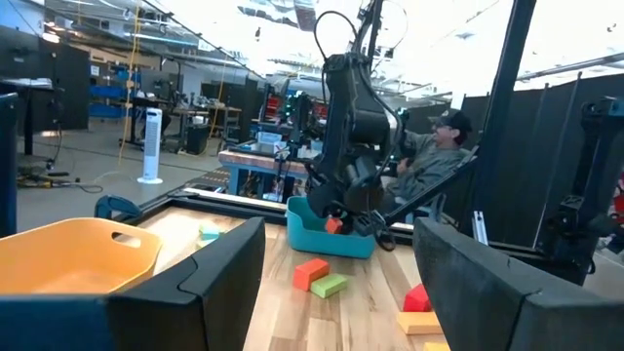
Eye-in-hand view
Prompt: Which has the larger distance to the camera, the point at 203,167 or the point at 98,191?
A. the point at 203,167
B. the point at 98,191
Response: A. the point at 203,167

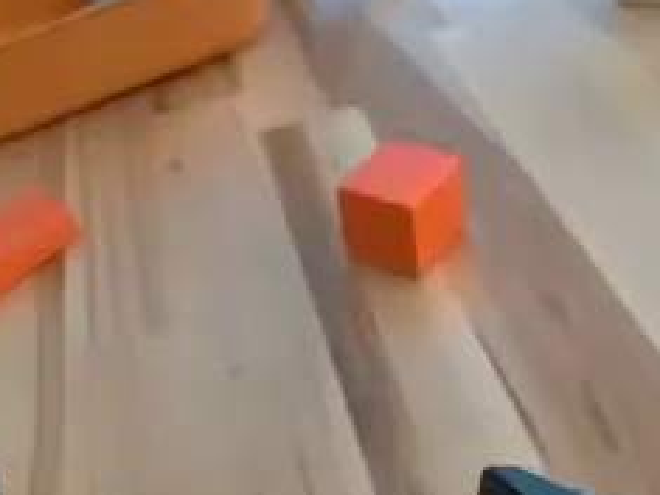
Prompt: Which has the larger distance to the camera, the point at 540,147 or the point at 181,347?
A. the point at 181,347
B. the point at 540,147
Response: B. the point at 540,147

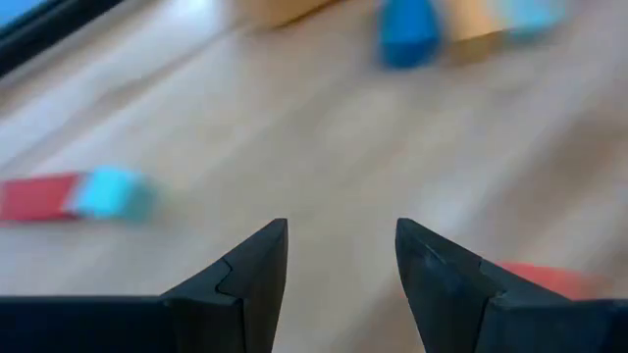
Prompt: Which has the larger distance to the camera, the point at 351,190 or the point at 281,270?
A. the point at 281,270
B. the point at 351,190
Response: B. the point at 351,190

